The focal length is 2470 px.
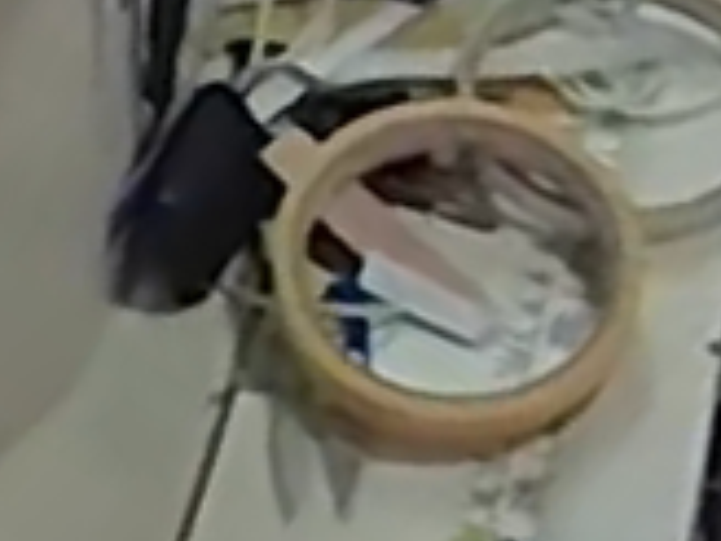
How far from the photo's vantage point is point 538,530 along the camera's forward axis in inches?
22.66

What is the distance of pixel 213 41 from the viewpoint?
0.678m

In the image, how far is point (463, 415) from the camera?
58.4cm

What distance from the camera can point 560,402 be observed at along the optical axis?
587 millimetres

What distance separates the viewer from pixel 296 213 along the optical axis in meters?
0.621

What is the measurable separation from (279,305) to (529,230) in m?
0.068

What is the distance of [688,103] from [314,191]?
10.8 cm

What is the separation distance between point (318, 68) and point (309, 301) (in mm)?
76

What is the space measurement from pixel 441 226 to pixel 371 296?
3.1 centimetres

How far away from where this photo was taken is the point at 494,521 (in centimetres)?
57.6

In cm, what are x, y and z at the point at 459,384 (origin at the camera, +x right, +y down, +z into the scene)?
(2.3, 2.7, 59.5)

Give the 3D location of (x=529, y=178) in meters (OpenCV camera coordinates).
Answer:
(0.042, -0.023, 0.629)

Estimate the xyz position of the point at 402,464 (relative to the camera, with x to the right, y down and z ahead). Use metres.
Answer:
(0.010, 0.046, 0.589)

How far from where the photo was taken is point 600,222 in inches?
24.47

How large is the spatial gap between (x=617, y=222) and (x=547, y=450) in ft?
0.219

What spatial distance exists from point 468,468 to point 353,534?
3.1 centimetres

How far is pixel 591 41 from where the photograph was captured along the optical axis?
66.7cm

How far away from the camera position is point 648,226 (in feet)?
2.039
